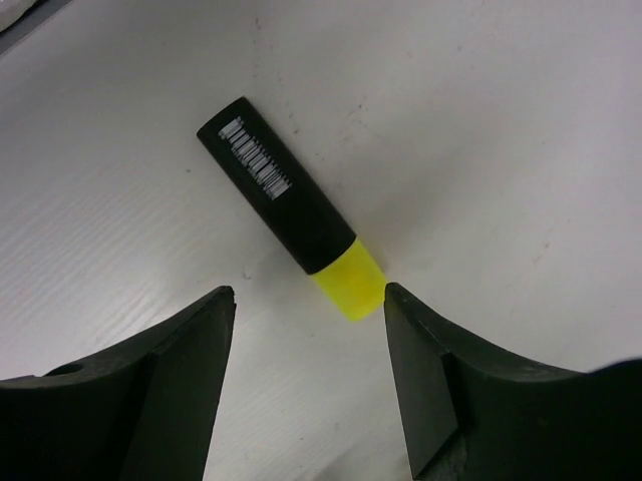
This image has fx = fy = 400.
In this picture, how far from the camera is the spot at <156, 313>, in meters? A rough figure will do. 0.17 m
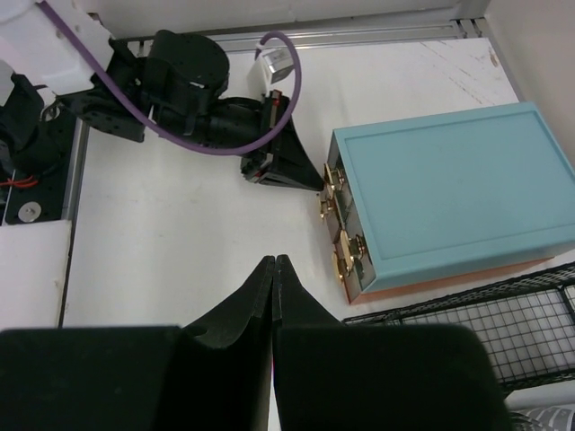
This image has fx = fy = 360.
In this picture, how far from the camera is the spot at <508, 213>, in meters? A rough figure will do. 0.33 m
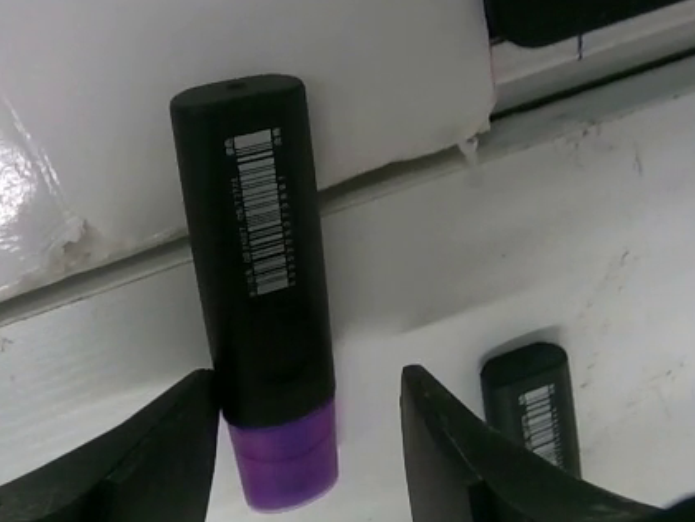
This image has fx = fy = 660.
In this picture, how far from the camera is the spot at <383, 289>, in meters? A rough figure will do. 0.16 m
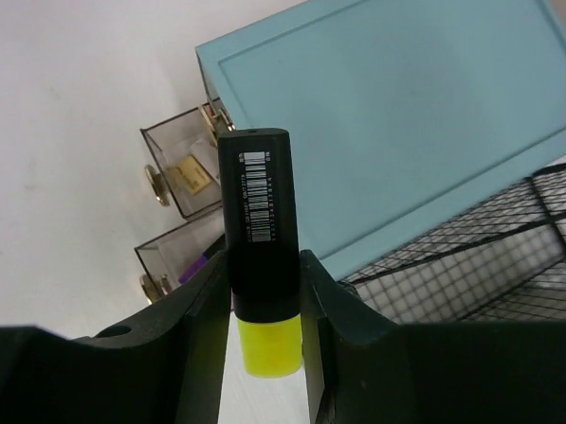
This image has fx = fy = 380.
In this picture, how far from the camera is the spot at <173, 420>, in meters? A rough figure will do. 0.07 m
